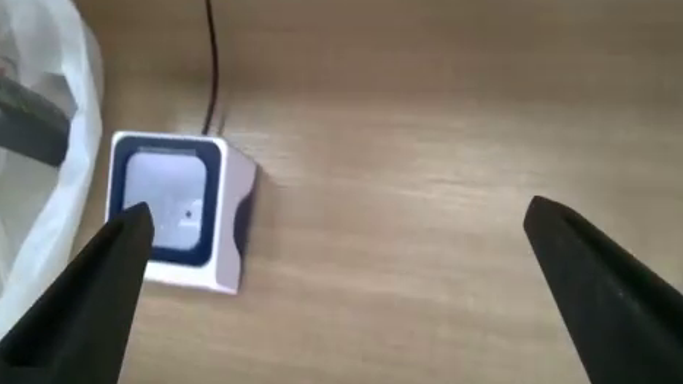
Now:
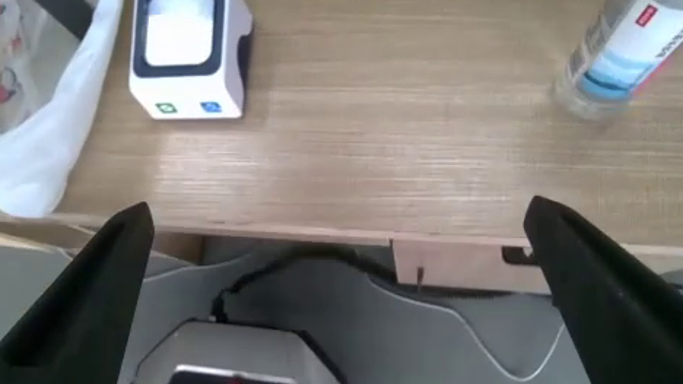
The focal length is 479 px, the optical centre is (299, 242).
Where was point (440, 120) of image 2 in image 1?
[478, 332]
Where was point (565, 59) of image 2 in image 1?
hidden
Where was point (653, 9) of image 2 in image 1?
out of view
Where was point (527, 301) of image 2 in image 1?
hidden
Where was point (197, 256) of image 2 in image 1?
hidden
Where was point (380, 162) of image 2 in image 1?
[400, 377]
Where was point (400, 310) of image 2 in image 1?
hidden
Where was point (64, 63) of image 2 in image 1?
[35, 190]
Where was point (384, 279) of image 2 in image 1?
hidden
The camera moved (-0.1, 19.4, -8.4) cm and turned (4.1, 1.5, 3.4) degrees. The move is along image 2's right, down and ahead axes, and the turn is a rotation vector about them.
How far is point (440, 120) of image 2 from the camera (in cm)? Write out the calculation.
In image 1: (478, 332)
Lens distortion: small
Without the rotation = (478, 332) rotated by (-4.1, -1.5, -3.4) degrees = (473, 356)
Parallax in y = 356 − 120 = 236 px
Pixels from centre = 356 − 242 = 114 px
Depth = (focal length × move down − pixels from centre × move ahead) / parallax = (479 × 19.4 − 114 × (-8.4)) / 236 = (9292.6 − (-957.6)) / 236 = 10250.2 / 236 = 43.4 cm
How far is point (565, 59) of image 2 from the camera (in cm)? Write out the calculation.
In image 1: hidden, so can't triangulate
Depth ≈ 42.5 cm
